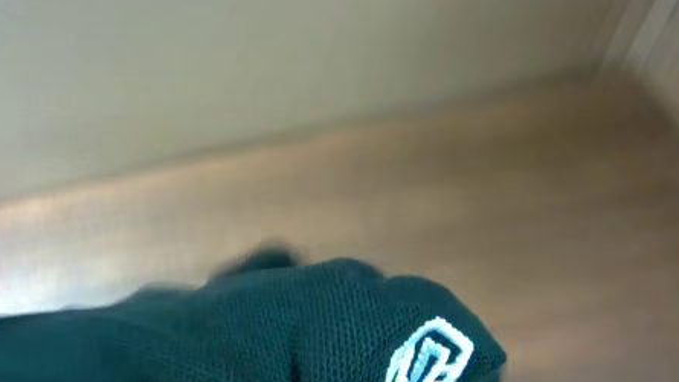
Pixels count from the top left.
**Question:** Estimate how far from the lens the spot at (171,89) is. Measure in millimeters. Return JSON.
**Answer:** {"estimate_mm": 629}

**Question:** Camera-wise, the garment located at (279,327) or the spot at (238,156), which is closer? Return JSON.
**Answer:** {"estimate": "garment located at (279,327)"}

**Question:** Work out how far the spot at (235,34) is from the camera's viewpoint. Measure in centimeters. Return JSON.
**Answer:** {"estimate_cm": 58.1}

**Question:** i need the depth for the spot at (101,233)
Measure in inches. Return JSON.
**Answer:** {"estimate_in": 27.3}

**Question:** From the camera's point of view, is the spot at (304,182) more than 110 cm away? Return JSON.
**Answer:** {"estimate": false}

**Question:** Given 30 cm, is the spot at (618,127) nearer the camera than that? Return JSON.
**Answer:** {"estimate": false}

